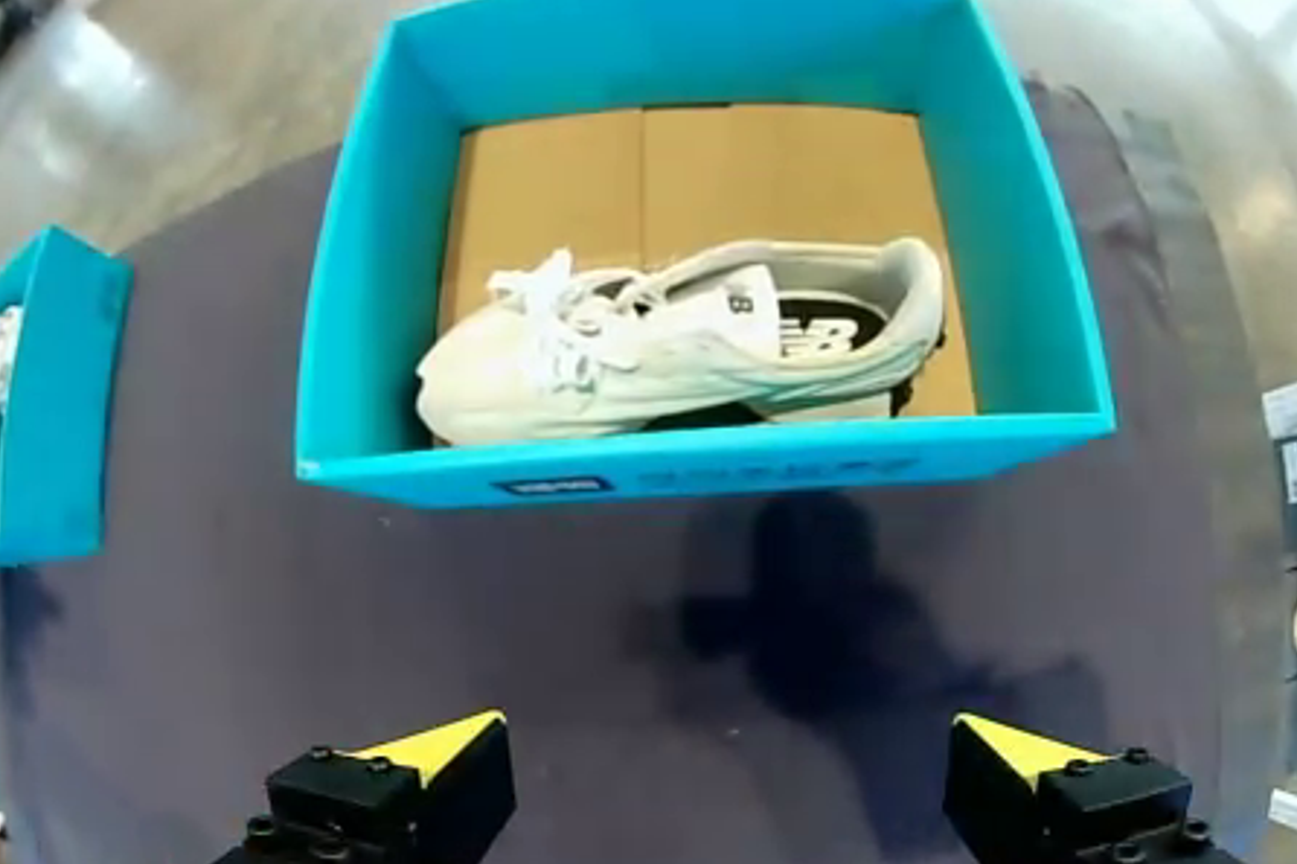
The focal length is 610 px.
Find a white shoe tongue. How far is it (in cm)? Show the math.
Location: (734, 309)
Edge pixels: (652, 311), (777, 311)
Size in pixels = 777 − 652 = 125 px
Actual size ≈ 5.8 cm
Depth = focal length × actual size ÷ size in pixels = 610 × 5.8 ÷ 125 = 28.3 cm
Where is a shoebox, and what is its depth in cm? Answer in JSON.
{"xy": [629, 120], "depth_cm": 38.4}
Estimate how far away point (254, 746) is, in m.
0.339
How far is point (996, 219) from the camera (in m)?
0.309
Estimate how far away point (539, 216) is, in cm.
37.6
